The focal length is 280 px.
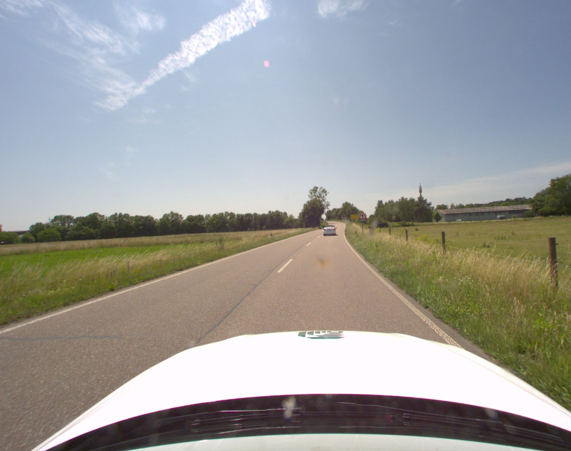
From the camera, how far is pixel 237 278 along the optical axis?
27.8 ft

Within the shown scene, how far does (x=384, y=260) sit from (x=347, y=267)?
4.54 feet

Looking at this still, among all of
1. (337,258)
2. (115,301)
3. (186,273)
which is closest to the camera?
(115,301)

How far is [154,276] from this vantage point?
9122 mm

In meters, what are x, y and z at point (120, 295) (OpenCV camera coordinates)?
(-3.67, 1.57, 6.75)

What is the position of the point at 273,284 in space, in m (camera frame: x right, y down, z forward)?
(-0.27, 1.54, 7.47)

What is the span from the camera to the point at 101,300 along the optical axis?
6.42 m

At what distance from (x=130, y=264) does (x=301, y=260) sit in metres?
6.53

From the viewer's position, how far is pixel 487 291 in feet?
14.8

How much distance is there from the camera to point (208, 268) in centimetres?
1075

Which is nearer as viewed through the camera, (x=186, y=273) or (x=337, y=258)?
(x=186, y=273)

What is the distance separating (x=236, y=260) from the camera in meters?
13.2

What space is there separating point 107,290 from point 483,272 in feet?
30.2

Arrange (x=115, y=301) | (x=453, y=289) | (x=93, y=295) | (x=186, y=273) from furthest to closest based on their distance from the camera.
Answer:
1. (x=186, y=273)
2. (x=93, y=295)
3. (x=115, y=301)
4. (x=453, y=289)

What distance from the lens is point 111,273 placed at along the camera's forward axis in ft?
33.9

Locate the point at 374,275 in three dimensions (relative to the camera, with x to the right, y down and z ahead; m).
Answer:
(2.76, 1.51, 8.22)

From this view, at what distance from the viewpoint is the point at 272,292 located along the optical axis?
657 centimetres

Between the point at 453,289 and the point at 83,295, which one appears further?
the point at 83,295

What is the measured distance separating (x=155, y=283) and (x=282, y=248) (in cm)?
1132

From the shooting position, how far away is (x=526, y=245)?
1720cm

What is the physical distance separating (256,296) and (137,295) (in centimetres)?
276

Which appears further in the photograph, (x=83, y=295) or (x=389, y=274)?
(x=389, y=274)

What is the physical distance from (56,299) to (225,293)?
3.23 meters
